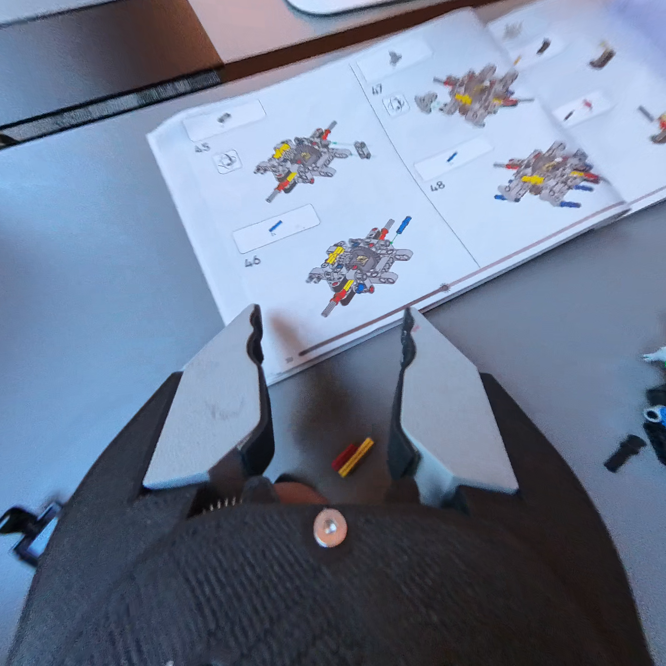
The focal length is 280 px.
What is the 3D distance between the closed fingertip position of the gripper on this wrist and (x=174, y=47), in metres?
0.24

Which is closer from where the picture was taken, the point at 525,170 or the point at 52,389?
the point at 52,389

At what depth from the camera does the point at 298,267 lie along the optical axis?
0.550ft

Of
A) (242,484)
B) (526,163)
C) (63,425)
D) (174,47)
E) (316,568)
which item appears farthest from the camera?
(174,47)

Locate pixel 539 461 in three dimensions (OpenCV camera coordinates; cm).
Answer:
(4.8, 3.0, 6.5)

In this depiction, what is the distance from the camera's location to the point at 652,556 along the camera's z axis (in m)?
0.14

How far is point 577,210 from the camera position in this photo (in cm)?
17.5

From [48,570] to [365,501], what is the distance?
0.12m

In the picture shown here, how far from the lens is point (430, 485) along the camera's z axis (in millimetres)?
67

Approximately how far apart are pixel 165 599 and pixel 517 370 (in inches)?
7.26

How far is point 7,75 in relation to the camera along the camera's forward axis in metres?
0.20

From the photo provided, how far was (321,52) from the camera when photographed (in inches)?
8.76

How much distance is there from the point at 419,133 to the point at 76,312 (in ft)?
0.80

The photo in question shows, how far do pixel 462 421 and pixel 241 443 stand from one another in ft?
0.19

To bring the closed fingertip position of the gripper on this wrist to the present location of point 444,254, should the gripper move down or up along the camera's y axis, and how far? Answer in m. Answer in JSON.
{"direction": "up", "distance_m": 0.033}

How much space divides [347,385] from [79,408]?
141 mm

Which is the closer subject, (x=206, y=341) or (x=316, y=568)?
(x=316, y=568)

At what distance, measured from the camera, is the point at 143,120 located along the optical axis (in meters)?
0.19

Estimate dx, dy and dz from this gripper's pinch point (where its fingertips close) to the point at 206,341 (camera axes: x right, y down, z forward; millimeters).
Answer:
(-72, 20, 6)

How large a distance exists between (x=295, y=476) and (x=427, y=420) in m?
0.10

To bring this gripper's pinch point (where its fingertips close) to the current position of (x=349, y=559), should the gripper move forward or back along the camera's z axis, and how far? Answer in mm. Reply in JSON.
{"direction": "back", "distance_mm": 106}

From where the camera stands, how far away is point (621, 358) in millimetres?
172

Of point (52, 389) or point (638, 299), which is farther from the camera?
point (638, 299)

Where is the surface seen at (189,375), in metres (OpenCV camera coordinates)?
(-0.045, 0.013, 0.089)

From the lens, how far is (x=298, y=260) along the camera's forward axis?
0.17 m

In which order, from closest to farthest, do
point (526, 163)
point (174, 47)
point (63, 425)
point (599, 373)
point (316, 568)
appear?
point (316, 568) < point (63, 425) < point (599, 373) < point (526, 163) < point (174, 47)

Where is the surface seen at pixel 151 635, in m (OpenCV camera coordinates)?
(-0.025, 0.042, 0.039)
